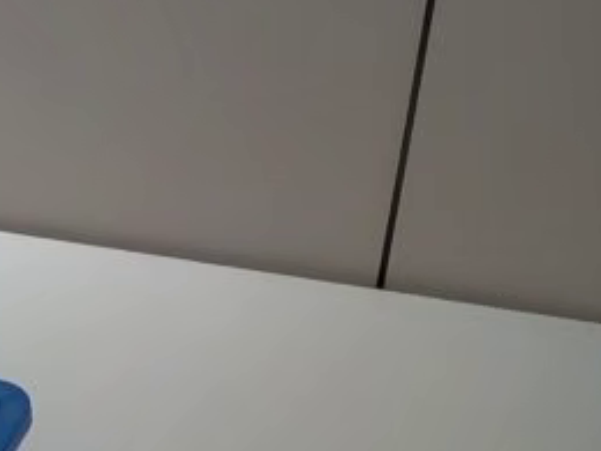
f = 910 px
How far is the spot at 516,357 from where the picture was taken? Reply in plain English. 18.8 in from the camera.
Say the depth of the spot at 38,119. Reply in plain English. Estimated at 20.4 in.
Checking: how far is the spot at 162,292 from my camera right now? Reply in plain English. 19.5 in, roughly.
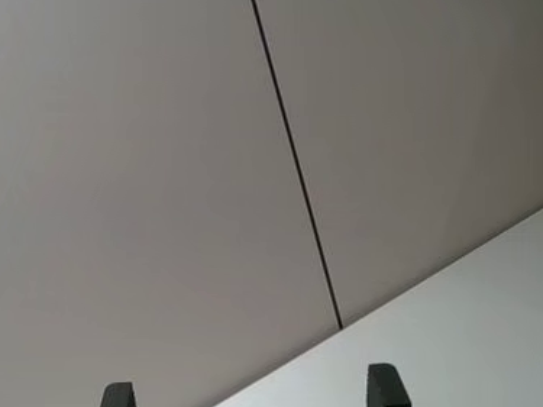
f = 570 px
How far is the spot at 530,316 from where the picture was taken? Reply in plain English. 21.8 in from the camera.
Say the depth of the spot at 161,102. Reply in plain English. Estimated at 18.9 in.
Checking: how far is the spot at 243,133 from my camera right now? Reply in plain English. 20.6 in, roughly.
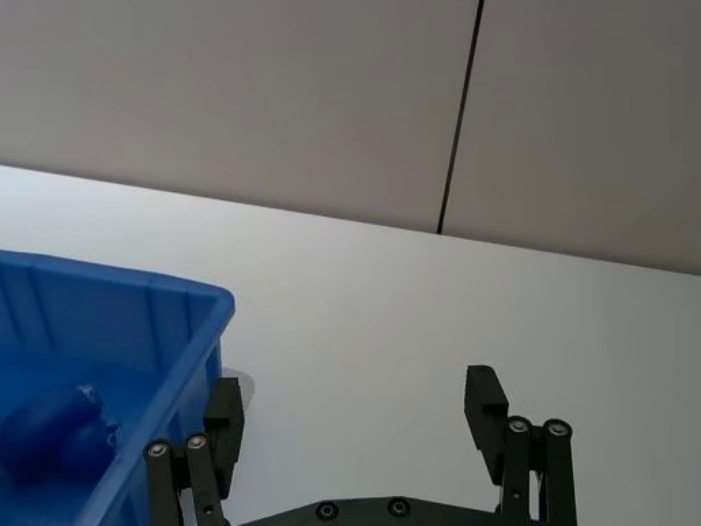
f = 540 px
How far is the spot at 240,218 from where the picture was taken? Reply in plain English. 20.3 in from the camera.
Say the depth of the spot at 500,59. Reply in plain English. Estimated at 17.3 in.
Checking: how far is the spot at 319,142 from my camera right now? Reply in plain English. 19.9 in, roughly.
